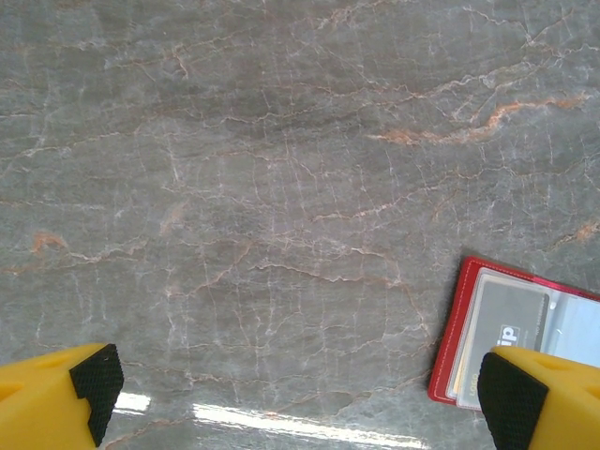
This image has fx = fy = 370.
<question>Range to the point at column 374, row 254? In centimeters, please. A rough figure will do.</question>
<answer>about 26 centimeters</answer>
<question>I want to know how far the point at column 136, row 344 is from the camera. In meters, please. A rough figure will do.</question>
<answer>about 0.23 meters</answer>
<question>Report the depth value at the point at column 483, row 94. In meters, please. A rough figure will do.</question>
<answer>about 0.27 meters</answer>
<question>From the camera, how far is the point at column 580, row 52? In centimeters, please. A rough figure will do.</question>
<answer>about 28 centimeters</answer>
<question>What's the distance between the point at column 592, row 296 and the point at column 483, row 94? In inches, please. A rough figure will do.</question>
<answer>about 7 inches</answer>
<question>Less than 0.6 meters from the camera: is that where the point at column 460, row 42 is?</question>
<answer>yes</answer>
